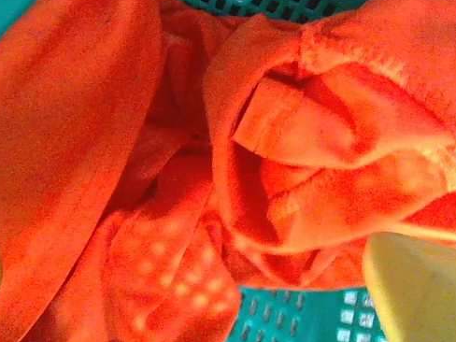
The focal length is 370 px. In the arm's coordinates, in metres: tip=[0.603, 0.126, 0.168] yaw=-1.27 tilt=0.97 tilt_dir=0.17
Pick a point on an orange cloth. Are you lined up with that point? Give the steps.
Orange cloth: pixel (155, 153)
Going straight down, the gripper lands at: (141, 289)
Error right in the image: about 0.004 m
Error up in the image: about 0.070 m
Image right, in the arm's axes = (cos(yaw), sin(yaw)) = (cos(-1.27), sin(-1.27)) = (0.296, -0.955)
Image up, in the arm's axes = (-sin(yaw), cos(yaw)) = (0.955, 0.296)
Move = error right * image right + error up * image up = 0.004 * (0.296, -0.955) + 0.070 * (0.955, 0.296) = (0.068, 0.017) m
Target = tip + move = (0.603, 0.126) + (0.068, 0.017) = (0.671, 0.143) m
Distance to move = sqrt(0.068^2 + 0.017^2) = 0.070 m
Lined up (within 0.02 m)? 0.070 >= 0.02, so no
